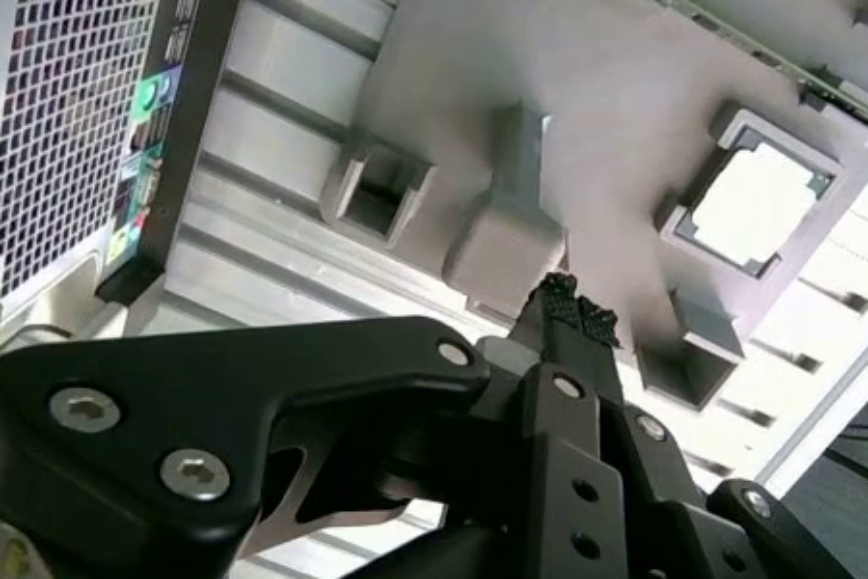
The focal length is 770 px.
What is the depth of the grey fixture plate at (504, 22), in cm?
33.7
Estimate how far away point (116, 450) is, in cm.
7.1
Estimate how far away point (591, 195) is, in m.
0.352
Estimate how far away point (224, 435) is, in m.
0.079
